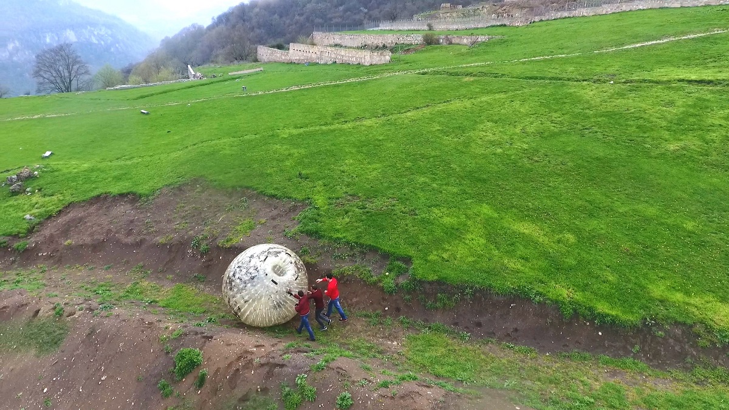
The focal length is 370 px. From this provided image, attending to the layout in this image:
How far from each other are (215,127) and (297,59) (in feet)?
110

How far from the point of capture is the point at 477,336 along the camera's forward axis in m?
11.4

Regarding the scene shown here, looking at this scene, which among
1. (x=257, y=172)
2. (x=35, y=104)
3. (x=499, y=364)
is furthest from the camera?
(x=35, y=104)

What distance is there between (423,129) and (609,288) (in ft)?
46.7

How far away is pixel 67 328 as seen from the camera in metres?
12.2

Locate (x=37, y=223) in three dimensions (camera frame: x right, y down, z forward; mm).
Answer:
(-17130, 988, 19266)

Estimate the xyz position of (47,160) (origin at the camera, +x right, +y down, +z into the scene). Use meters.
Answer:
(-22.15, -3.10, 25.67)

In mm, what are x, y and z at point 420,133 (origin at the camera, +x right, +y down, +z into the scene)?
(3434, -4429, 22688)

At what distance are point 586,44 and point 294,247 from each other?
3239 centimetres

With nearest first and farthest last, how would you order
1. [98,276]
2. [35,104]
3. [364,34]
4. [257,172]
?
[98,276], [257,172], [35,104], [364,34]

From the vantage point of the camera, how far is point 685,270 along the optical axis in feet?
39.8

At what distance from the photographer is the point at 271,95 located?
35312mm

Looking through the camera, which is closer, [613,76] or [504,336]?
[504,336]

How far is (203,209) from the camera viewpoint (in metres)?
18.4

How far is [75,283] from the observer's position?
1547 cm

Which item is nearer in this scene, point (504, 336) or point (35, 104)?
point (504, 336)

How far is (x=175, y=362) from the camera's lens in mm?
10344

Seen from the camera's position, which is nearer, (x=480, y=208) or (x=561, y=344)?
(x=561, y=344)

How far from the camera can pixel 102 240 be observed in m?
17.7

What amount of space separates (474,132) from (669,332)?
14.0 meters

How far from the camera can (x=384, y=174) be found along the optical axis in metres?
18.9

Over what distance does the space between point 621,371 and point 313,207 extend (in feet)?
41.4

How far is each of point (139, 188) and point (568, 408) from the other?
71.8 feet
